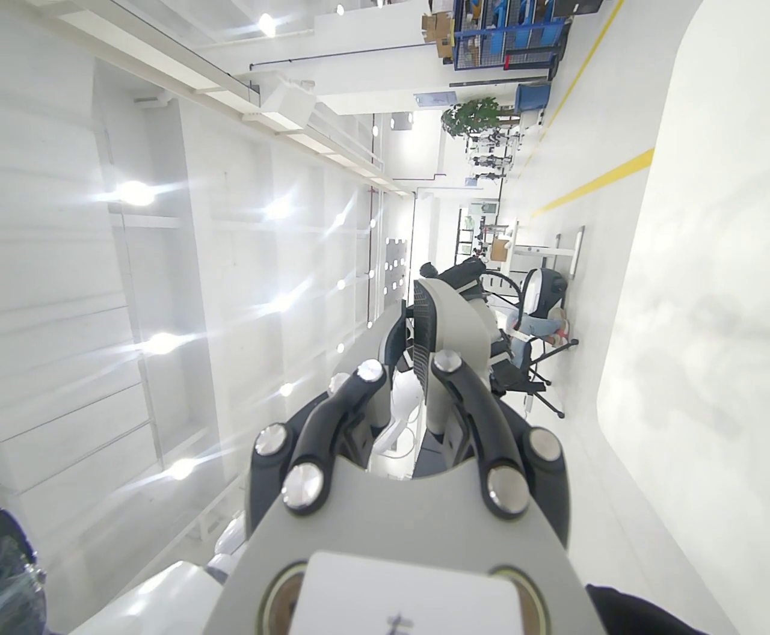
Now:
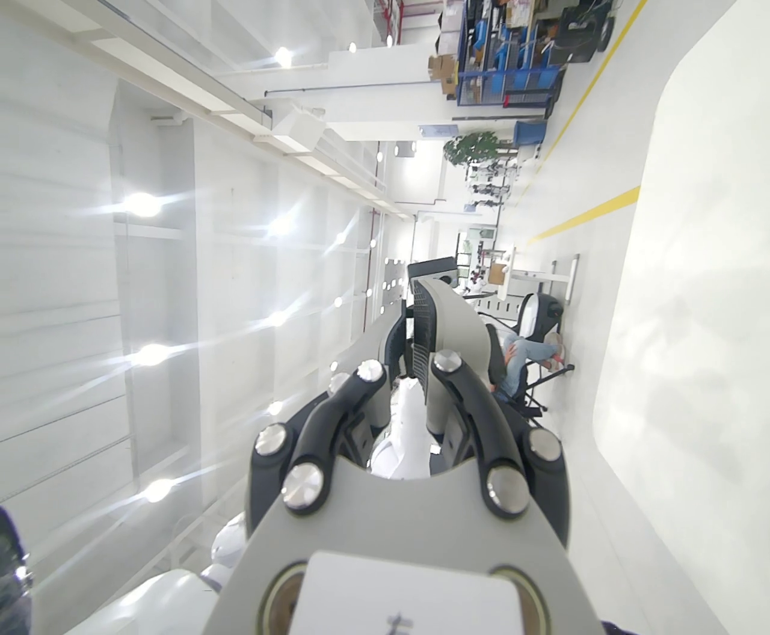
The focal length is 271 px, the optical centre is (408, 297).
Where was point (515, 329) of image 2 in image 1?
[518, 306]
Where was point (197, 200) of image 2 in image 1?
[190, 186]
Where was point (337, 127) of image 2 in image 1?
[328, 101]
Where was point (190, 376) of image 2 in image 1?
[202, 362]
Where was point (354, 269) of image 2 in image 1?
[355, 250]
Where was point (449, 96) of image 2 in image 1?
[445, 60]
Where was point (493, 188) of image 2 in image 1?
[495, 159]
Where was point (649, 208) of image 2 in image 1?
[661, 175]
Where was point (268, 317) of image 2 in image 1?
[272, 302]
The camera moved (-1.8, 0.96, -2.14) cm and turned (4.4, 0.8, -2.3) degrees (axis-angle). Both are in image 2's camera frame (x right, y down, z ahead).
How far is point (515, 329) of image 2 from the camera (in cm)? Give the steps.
Match in image 1: (518, 306)
Lens distortion: small
Without the rotation = (518, 306) rotated by (-4.4, -0.8, 2.3) degrees = (513, 331)
Parallax in x = 513 - 515 = -2 px, too small to triangulate
Estimated depth ≈ 296.9 cm
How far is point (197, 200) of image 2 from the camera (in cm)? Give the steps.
Match in image 1: (190, 186)
Lens distortion: small
Without the rotation = (190, 186) rotated by (-4.4, -0.8, 2.3) degrees = (194, 200)
Parallax in x = 194 - 197 = -3 px, too small to triangulate
Estimated depth ≈ 386.5 cm
